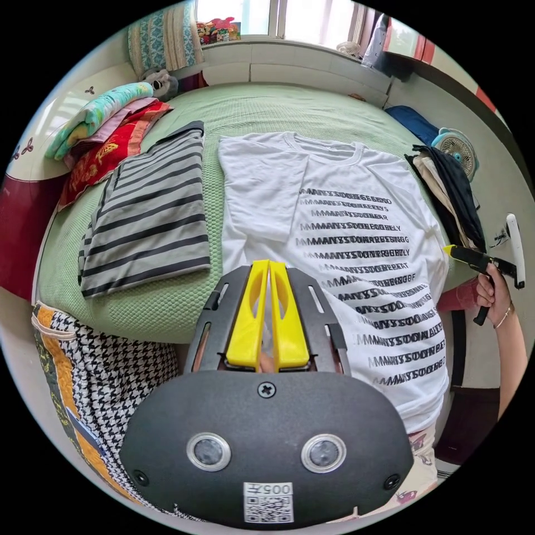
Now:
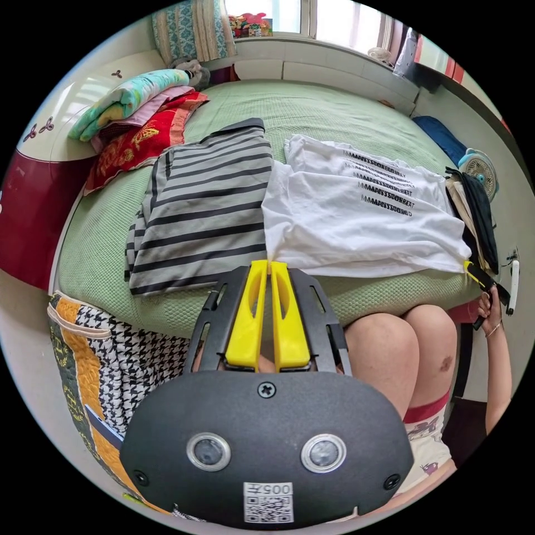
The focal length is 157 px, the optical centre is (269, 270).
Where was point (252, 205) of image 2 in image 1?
[173, 204]
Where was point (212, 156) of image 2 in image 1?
[151, 163]
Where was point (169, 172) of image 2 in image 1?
[116, 183]
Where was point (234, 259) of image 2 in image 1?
[156, 258]
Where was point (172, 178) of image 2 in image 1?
[117, 189]
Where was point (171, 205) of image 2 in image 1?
[110, 213]
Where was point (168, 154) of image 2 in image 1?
[120, 166]
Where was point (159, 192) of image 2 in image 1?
[105, 203]
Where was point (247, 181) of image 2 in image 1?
[172, 182]
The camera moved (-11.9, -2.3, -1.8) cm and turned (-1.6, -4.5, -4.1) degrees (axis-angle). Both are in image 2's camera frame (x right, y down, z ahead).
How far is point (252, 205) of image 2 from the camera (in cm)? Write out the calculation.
Match in image 1: (173, 204)
Lens distortion: too large to triangulate
Estimated depth ~ 27.0 cm
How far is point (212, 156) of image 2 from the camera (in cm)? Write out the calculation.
Match in image 1: (151, 163)
Lens distortion: too large to triangulate
Estimated depth ~ 30.2 cm
